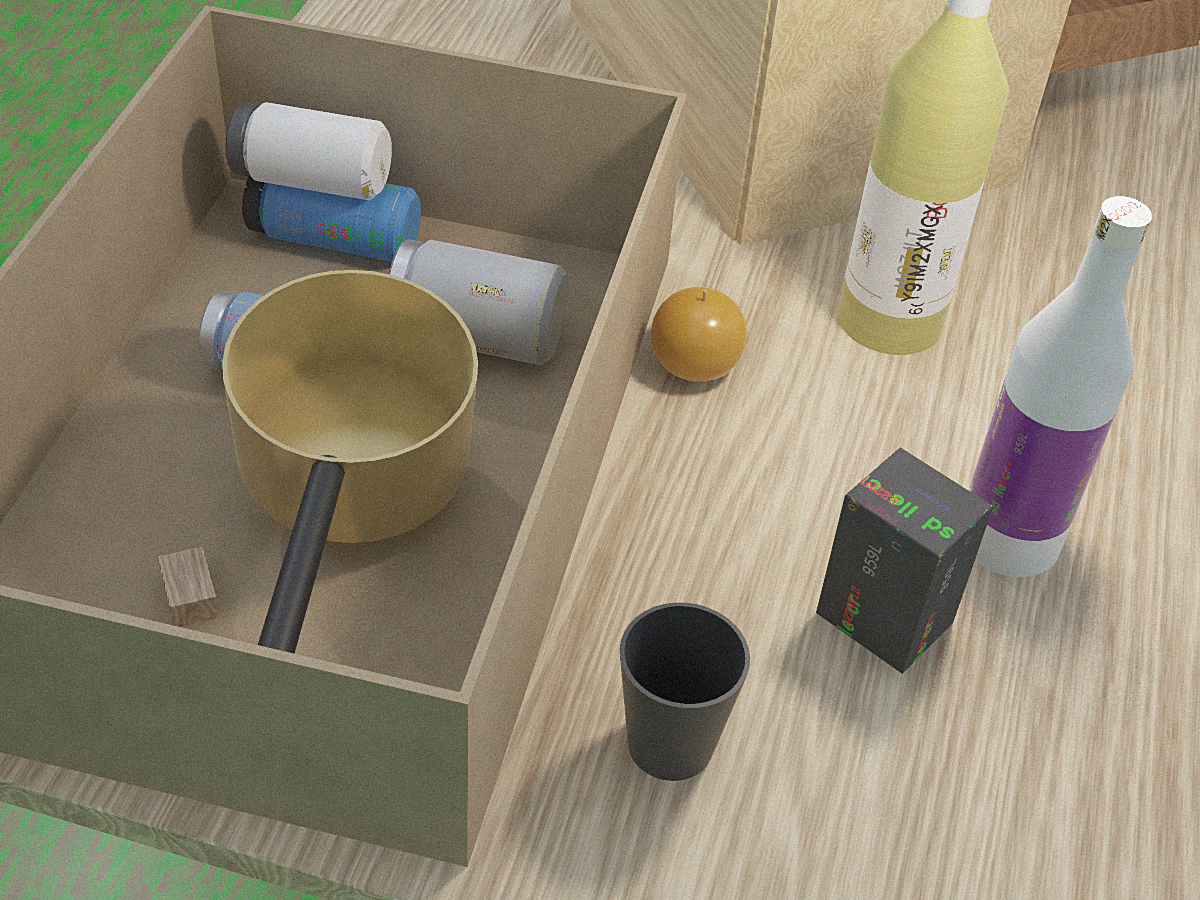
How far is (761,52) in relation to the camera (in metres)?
1.30

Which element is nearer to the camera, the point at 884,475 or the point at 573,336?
the point at 884,475

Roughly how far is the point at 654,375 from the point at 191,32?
0.46m

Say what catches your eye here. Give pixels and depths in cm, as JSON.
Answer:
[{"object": "bottle", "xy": [1059, 402], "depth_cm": 106.1}, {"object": "jar", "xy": [492, 295], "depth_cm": 125.2}]

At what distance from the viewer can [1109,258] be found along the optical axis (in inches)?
39.50

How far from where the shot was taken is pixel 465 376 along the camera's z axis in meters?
1.16

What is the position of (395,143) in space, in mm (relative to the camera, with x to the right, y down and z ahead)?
(-172, -257, 1379)

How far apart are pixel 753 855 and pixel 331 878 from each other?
0.26 meters

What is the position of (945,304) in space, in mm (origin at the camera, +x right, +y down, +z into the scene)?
(279, -117, 1323)

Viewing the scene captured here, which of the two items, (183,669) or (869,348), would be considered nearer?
(183,669)

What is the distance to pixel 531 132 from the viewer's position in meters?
1.34

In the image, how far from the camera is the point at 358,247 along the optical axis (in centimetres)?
135.4

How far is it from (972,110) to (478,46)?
612 mm

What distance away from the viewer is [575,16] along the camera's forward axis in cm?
166.1

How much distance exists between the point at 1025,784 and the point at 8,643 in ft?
2.08

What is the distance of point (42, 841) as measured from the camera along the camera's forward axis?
198.6 cm

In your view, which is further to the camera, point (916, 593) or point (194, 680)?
point (916, 593)

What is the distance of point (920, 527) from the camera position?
1.04 metres
